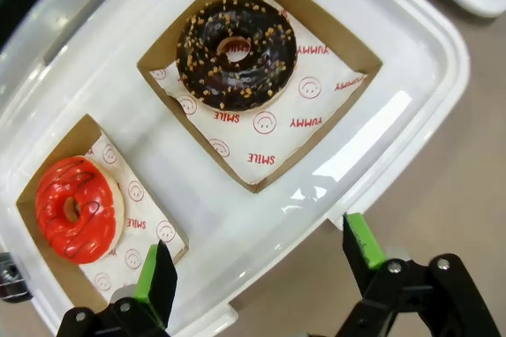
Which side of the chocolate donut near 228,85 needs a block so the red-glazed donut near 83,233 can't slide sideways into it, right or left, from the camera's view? left
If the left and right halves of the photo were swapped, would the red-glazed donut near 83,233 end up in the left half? no
